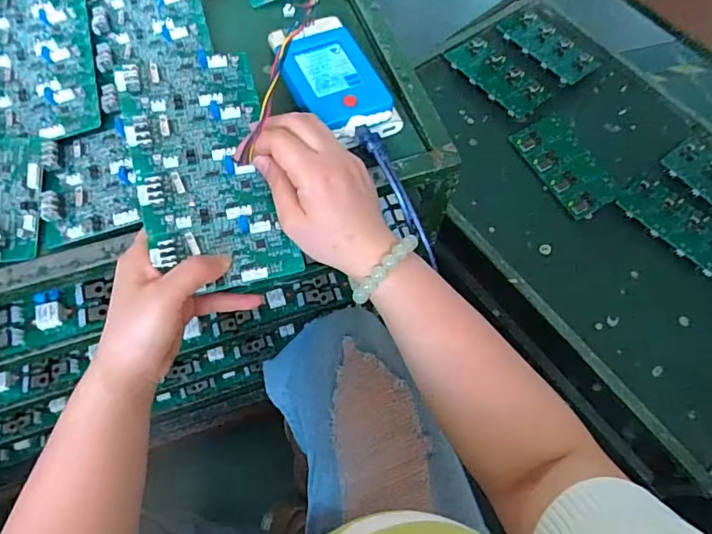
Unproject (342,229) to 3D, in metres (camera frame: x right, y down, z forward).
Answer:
(-0.010, -0.026, 0.354)

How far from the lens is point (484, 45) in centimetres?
99.3

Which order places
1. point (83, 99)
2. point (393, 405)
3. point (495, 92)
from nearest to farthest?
point (83, 99) → point (393, 405) → point (495, 92)

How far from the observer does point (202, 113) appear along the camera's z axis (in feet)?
1.299

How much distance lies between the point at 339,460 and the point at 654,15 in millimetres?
974

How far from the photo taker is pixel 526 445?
35.1cm

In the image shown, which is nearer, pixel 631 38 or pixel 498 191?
pixel 498 191

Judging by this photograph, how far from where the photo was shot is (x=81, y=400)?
320 millimetres

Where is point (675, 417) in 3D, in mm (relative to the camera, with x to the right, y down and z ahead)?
(449, 212, 700)

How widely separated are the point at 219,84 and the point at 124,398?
0.251 metres

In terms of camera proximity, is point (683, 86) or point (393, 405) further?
point (683, 86)

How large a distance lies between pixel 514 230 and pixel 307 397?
0.465 m

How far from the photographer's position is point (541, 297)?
77.4 cm

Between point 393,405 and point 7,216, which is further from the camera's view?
point 393,405

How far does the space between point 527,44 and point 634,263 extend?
490mm

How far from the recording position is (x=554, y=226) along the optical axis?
0.836 m

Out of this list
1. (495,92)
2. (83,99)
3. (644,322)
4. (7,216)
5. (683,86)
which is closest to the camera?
(7,216)

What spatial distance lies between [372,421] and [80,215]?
1.087ft

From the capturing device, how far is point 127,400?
328 millimetres

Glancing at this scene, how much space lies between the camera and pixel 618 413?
778 millimetres

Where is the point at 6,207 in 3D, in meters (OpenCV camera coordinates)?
(-0.269, -0.046, 0.384)

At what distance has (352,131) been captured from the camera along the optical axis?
1.337ft

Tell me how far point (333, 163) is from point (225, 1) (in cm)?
28.8
